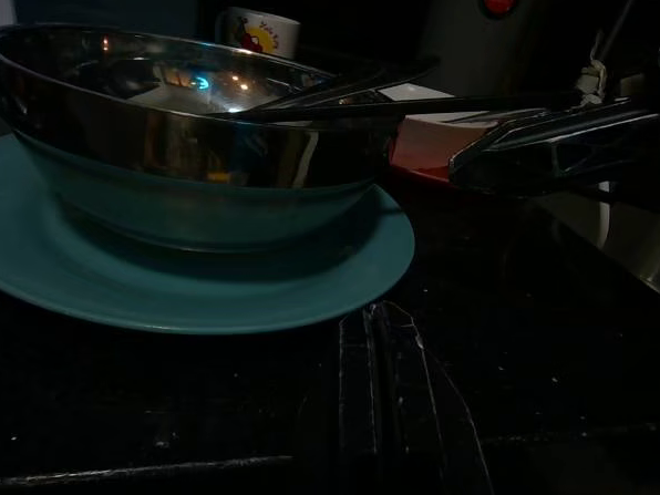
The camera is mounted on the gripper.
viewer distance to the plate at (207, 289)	7.1 in.
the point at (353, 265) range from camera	8.1 in.
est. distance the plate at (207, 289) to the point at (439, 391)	4.9 in.
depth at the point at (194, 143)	5.7 in.
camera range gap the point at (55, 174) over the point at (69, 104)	1.0 in.
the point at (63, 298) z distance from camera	5.8 in.
